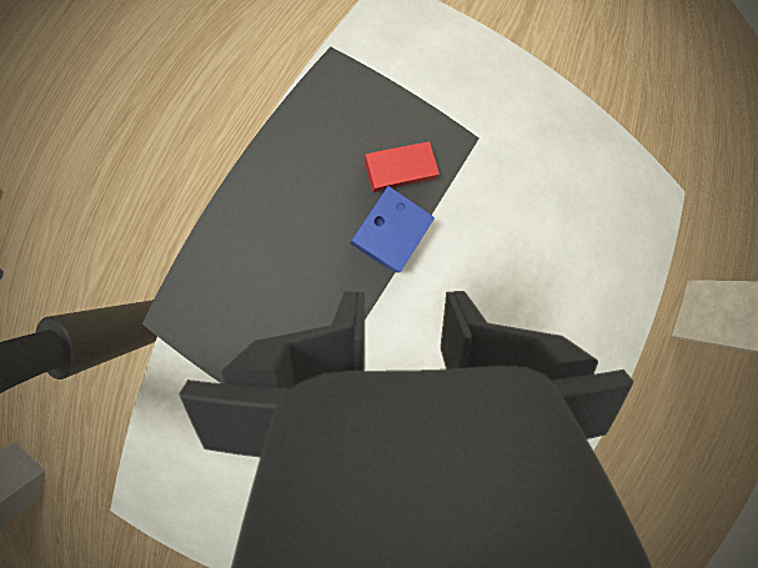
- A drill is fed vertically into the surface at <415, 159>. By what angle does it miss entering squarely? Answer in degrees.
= 0
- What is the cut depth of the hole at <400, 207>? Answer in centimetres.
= 0.4
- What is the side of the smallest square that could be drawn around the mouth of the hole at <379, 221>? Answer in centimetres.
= 1.1
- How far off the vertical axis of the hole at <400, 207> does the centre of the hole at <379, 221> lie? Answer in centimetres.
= 2.6
